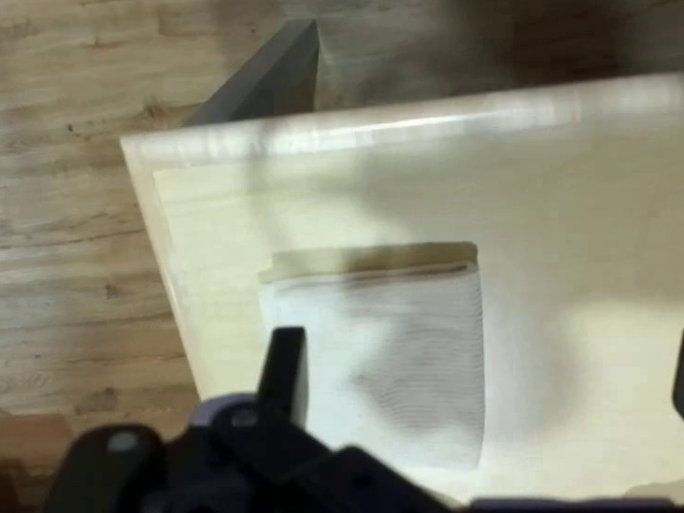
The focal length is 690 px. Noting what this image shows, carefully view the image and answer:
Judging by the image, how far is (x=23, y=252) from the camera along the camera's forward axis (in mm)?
1482

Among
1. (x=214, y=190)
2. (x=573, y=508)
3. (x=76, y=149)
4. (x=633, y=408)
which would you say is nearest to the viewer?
(x=573, y=508)

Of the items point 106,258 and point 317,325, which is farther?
point 106,258

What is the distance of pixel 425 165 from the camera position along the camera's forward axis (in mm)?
535

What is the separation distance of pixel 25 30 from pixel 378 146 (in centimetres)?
101.4

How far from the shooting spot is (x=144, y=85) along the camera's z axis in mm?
1308

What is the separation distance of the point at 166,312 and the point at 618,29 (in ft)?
3.46

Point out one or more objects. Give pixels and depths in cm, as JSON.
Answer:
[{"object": "towel", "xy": [401, 370], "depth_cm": 61.3}]

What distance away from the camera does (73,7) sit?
1259 millimetres

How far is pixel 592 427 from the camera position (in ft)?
2.08

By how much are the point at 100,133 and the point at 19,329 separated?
52.3 cm

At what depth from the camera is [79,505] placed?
9.3 cm

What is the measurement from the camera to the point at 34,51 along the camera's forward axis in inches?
51.19

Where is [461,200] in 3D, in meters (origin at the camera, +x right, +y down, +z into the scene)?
(0.095, -0.044, 0.544)

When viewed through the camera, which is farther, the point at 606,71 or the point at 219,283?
the point at 606,71

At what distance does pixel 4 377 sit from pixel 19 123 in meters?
0.62

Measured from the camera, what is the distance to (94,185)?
1.40m

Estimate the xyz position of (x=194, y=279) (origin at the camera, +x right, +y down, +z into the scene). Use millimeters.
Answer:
(-125, 20, 587)
